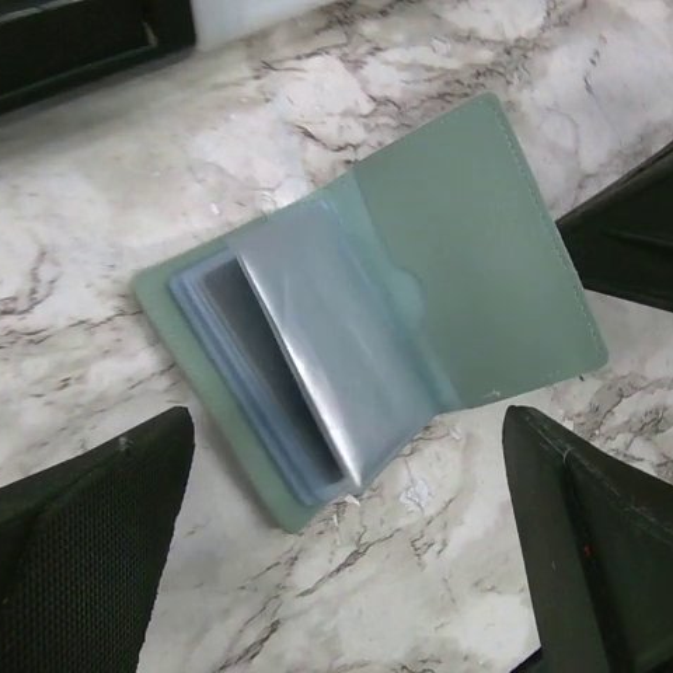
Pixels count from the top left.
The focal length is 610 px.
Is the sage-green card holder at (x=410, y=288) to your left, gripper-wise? no
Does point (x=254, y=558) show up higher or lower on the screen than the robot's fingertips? lower
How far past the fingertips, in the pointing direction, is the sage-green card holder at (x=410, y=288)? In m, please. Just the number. 0.074
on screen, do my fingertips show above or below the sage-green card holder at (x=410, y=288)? below
